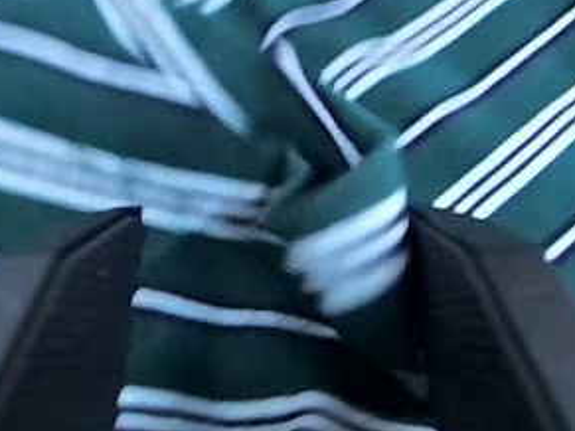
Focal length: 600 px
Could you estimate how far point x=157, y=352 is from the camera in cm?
roughly 10.5 centimetres
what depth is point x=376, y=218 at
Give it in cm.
roughly 9.3 centimetres
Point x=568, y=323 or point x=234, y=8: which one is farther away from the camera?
point x=234, y=8
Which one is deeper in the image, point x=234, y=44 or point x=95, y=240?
point x=234, y=44
